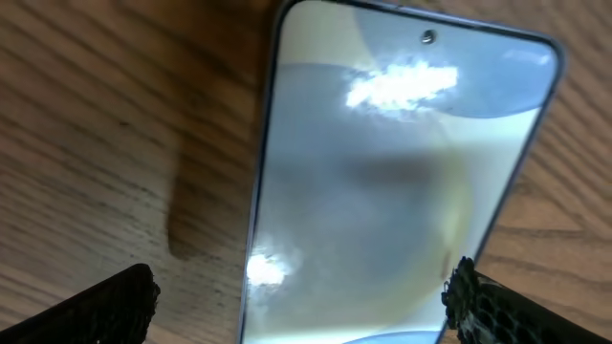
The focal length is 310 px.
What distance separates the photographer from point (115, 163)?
93mm

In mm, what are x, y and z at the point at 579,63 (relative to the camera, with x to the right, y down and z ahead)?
(79, -31, 89)

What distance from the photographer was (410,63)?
0.08 meters

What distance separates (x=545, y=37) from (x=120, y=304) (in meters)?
0.13

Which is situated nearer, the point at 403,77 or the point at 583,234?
the point at 403,77

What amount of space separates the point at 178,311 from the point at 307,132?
0.09 meters

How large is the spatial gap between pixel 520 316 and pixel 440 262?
3.5cm

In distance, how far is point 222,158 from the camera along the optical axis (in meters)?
0.09

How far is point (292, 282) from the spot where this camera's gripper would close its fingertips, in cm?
1.0

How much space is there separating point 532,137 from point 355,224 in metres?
0.06

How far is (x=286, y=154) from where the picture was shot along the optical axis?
0.09 metres

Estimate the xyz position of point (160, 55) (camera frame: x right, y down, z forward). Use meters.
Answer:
(-0.039, -0.031, 0.082)

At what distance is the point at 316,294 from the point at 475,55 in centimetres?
8.5

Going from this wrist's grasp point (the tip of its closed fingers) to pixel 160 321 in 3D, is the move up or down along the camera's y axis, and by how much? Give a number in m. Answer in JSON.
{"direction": "down", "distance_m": 0.023}

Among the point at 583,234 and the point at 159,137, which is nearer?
the point at 159,137

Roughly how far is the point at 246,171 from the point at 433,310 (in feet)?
0.27

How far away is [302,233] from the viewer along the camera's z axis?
0.319ft

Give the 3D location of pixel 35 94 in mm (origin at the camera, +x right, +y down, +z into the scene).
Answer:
(-75, -22, 85)

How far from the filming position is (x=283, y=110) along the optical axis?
3.32 inches

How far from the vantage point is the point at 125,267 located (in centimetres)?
10.8

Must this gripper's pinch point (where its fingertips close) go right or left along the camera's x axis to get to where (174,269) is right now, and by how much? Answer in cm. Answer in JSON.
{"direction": "left", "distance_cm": 4.6}

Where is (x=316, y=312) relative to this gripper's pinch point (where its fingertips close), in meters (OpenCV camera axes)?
(0.005, 0.015, 0.012)

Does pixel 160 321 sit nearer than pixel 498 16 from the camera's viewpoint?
No

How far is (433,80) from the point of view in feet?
0.26

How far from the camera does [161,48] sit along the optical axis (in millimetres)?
82
